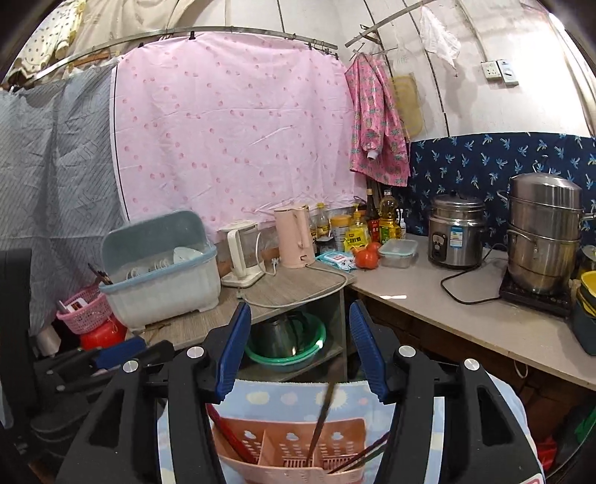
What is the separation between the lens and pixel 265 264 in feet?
3.29

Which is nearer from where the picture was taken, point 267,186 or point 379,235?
point 267,186

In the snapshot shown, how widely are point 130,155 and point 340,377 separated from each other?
1302 millimetres

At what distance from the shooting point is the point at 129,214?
0.69 m

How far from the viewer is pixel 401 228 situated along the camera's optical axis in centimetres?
105.8

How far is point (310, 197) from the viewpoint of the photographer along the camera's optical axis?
1092 millimetres

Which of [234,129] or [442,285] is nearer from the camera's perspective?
[442,285]

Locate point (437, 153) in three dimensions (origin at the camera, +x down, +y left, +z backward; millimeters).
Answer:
(-457, -653, -881)

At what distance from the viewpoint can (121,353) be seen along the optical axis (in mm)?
136

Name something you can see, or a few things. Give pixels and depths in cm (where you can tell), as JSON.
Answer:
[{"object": "dark chopstick", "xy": [323, 413]}, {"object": "pink slotted utensil holder", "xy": [287, 443], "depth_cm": 23.5}]

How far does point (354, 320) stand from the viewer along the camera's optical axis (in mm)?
110

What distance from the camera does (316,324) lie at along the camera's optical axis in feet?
3.01

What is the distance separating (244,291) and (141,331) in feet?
1.27

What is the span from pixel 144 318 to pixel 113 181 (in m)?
0.52

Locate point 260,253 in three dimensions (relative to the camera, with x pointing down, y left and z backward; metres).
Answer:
(0.010, 0.151, -0.881)

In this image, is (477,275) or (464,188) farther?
(464,188)

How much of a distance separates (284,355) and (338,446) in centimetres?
64.0

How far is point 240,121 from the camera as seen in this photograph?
2.724ft
